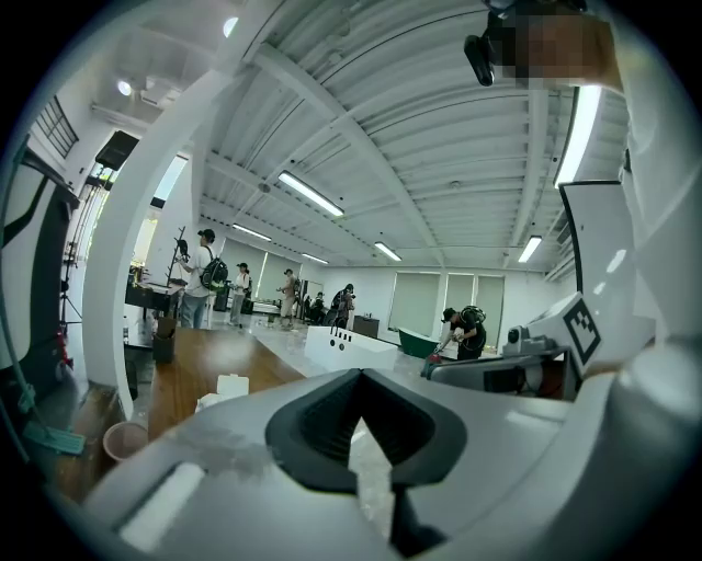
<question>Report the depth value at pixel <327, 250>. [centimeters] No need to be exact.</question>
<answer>526</answer>
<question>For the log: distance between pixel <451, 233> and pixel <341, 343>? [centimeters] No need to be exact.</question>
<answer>297</answer>
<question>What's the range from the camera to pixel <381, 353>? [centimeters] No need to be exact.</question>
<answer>211</answer>
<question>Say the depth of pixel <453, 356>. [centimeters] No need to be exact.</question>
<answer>374</answer>
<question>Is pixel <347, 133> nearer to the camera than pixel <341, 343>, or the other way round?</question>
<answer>pixel <347, 133></answer>
